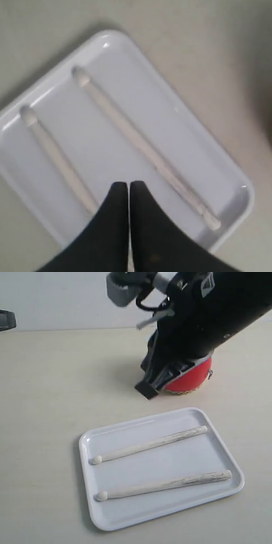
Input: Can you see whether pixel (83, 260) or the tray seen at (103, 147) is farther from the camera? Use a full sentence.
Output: Comparing the tray seen at (103, 147) and pixel (83, 260), the more distant object is the tray seen at (103, 147).
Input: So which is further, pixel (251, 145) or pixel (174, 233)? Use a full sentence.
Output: Between pixel (251, 145) and pixel (174, 233), the one lying at greater depth is pixel (251, 145).
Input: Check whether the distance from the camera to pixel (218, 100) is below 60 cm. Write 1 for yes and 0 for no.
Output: 1
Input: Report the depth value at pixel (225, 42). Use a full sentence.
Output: The distance from the camera to pixel (225, 42) is 33.9 cm.
